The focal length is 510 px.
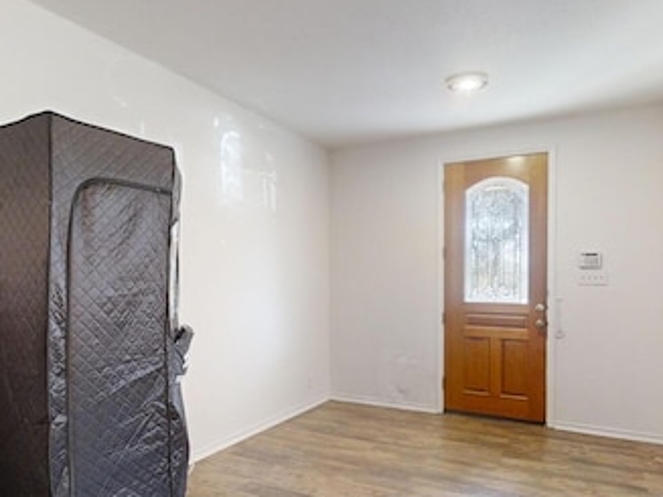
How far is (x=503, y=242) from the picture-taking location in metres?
4.38

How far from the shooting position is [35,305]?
1.69m

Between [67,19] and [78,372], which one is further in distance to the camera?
[67,19]

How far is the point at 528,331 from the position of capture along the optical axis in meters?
4.22

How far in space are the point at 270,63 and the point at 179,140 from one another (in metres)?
0.78

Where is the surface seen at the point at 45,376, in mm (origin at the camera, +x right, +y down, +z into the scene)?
(-927, 419, 1653)

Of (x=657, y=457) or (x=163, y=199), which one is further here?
(x=657, y=457)

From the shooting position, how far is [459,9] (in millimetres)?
2477

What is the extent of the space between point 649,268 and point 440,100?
2008 mm

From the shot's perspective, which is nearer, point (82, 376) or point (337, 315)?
point (82, 376)

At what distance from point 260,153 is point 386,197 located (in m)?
1.33

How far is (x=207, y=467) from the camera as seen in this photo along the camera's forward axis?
130 inches

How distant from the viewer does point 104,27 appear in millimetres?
2737

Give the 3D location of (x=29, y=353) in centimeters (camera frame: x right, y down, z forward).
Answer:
(-100, 35, 169)

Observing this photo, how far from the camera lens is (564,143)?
4130 millimetres

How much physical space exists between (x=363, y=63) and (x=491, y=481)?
8.66ft

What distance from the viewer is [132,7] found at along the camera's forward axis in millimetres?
2520

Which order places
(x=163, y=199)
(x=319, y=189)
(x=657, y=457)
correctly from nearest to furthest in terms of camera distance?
(x=163, y=199)
(x=657, y=457)
(x=319, y=189)

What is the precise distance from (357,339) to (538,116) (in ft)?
8.38

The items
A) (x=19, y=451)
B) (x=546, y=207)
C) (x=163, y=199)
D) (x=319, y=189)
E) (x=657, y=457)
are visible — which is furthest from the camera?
(x=319, y=189)

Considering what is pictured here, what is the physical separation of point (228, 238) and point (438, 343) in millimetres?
2134

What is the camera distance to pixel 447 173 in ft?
15.2

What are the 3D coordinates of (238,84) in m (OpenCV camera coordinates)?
(-0.62, -1.08, 3.50)
